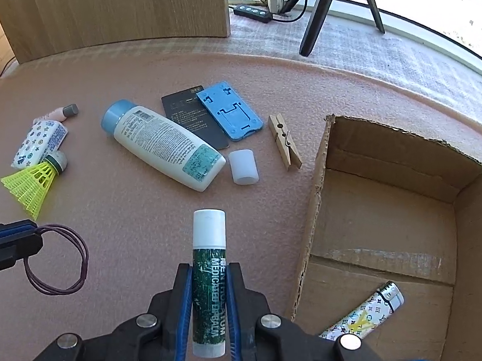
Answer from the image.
**For a time-of-flight sensor at the lens, would the green-and-white tube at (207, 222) or the white lotion bottle at (159, 140) return its echo earlier? Answer the white lotion bottle at (159, 140) or the green-and-white tube.**
the green-and-white tube

**Scanning the photo from top to bottom, do you reach the white lotion bottle at (159, 140) before the green-and-white tube?**
yes

**Consider two claims. First: the white lotion bottle at (159, 140) is farther from the lens than the green-and-white tube. Second: the green-and-white tube is farther from the lens than the white lotion bottle at (159, 140). Which one is wrong, the second claim or the first claim?**
the second claim

